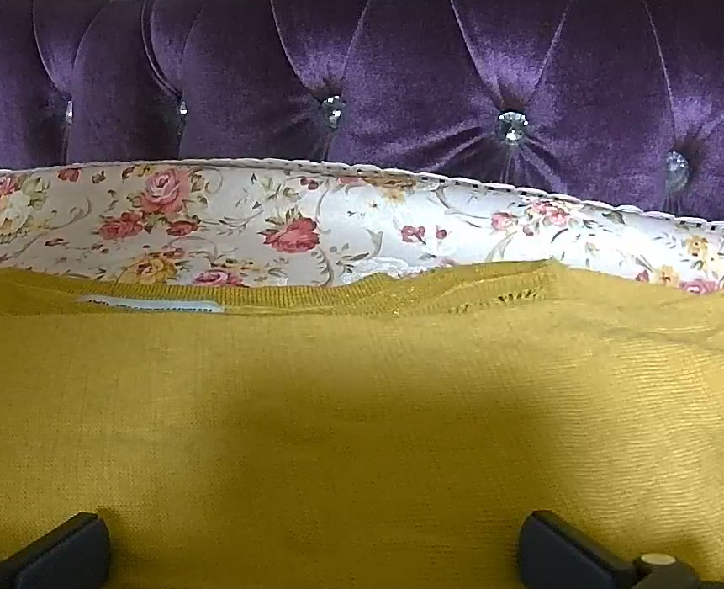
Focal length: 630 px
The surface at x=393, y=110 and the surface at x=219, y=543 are 247mm apart.
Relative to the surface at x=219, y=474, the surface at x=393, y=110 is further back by 172mm.
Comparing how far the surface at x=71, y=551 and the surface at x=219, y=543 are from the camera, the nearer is the surface at x=71, y=551.
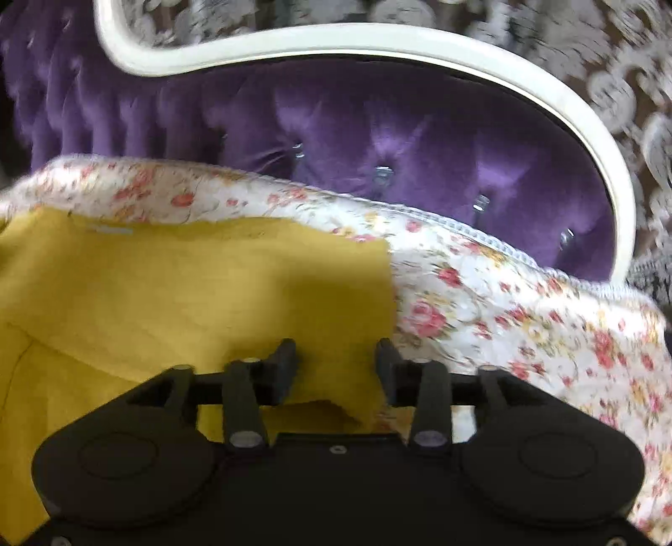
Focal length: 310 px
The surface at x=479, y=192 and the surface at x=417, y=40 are 161mm apart.
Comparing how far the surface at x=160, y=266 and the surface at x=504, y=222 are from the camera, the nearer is the surface at x=160, y=266.
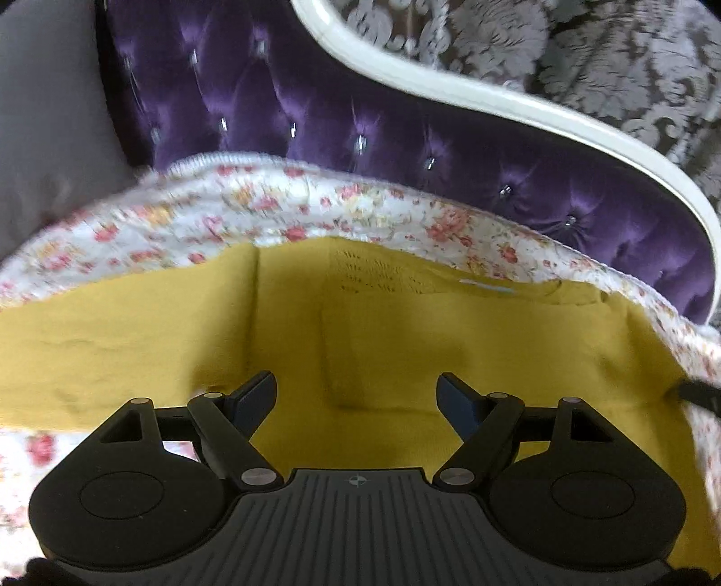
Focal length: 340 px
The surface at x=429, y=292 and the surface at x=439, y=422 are 111mm apart.
